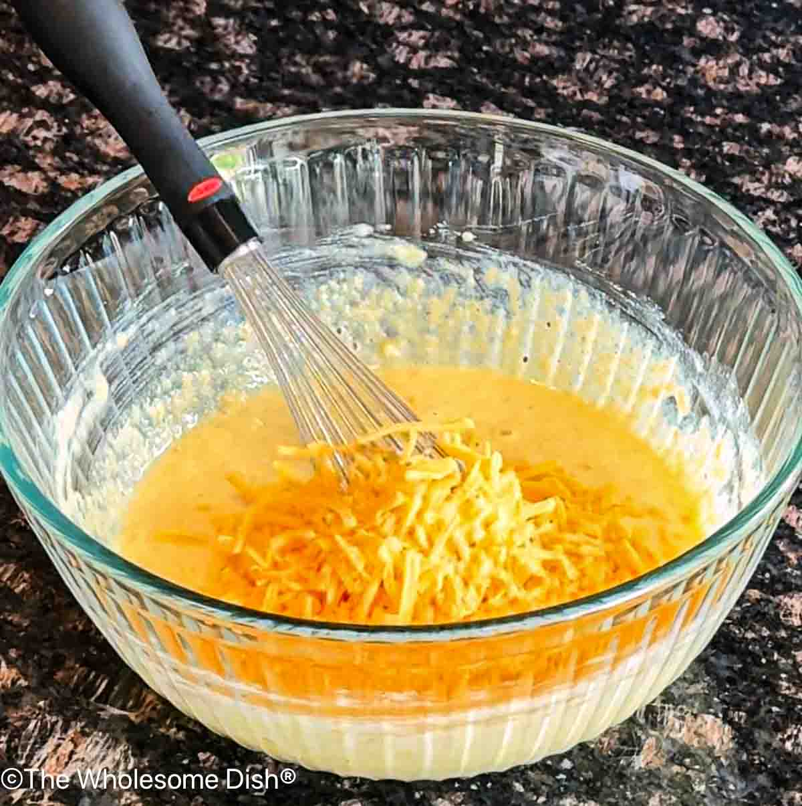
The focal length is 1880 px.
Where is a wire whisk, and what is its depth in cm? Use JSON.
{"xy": [313, 362], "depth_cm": 56.4}
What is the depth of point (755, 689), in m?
0.54
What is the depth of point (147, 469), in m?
0.61
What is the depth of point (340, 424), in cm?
56.9
